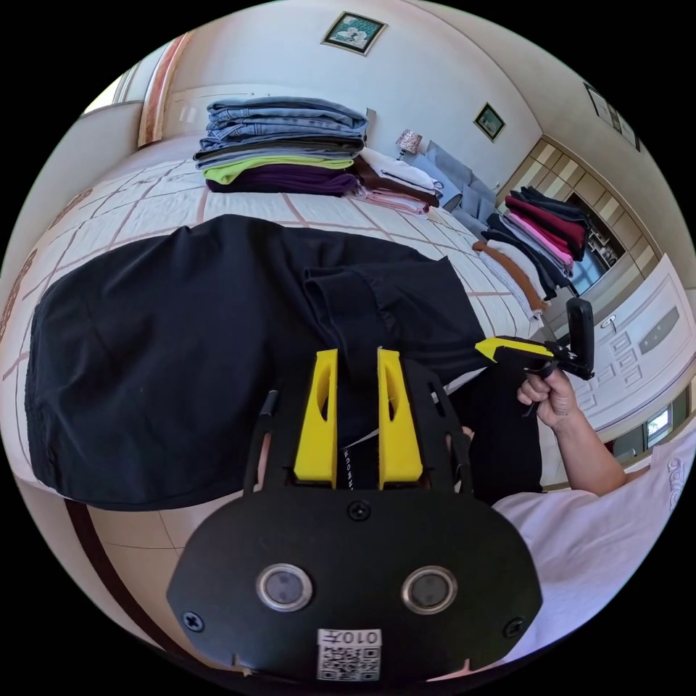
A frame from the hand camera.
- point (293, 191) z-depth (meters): 0.529
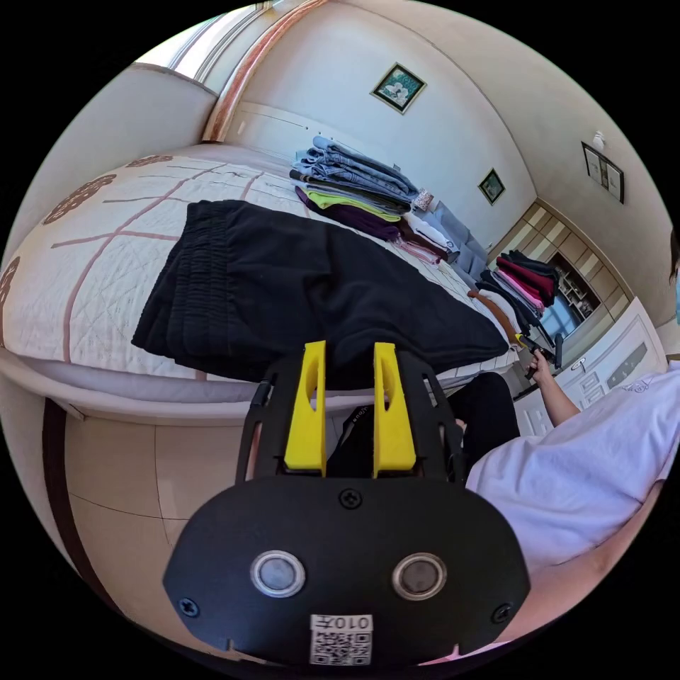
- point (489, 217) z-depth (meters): 2.912
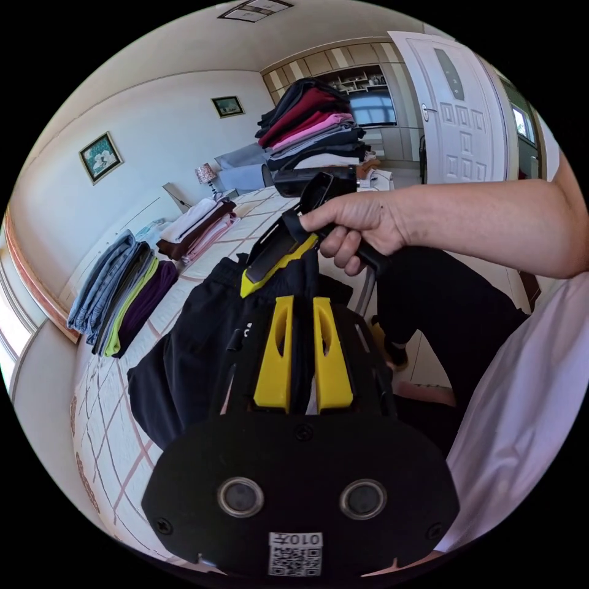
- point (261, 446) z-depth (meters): 0.042
